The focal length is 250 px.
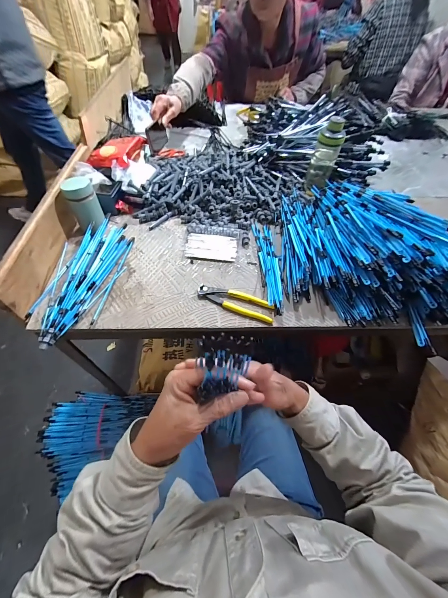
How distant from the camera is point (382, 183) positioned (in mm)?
807

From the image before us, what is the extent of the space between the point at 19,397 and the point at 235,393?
136.4 centimetres

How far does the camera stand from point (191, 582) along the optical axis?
20.1cm

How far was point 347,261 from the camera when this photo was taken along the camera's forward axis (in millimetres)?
506

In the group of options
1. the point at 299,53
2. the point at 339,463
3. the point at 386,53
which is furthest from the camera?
the point at 386,53

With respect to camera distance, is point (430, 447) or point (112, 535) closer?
point (112, 535)

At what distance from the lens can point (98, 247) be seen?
1.811 feet

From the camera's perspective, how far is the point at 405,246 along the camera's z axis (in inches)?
18.15

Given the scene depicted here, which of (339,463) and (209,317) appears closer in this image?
(339,463)

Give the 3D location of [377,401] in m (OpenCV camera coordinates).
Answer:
(0.739, 0.493, 1.193)

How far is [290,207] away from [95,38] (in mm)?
2144

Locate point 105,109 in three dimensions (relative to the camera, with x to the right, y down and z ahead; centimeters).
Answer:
(-37.7, -60.0, 80.2)

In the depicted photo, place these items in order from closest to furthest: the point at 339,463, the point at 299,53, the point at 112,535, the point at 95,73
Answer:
the point at 112,535
the point at 339,463
the point at 299,53
the point at 95,73

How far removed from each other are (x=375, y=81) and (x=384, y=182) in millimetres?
1151

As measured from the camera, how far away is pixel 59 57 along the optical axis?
1587 millimetres

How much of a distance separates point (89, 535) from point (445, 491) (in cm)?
78.3

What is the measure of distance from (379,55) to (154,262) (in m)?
1.85

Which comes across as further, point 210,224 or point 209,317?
point 210,224

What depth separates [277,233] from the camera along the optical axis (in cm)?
65.4

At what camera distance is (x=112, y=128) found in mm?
861

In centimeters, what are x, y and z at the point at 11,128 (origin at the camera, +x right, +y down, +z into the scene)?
(-104.7, -83.5, 123.8)

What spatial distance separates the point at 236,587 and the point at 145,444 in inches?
4.99

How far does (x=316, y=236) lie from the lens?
0.56 m
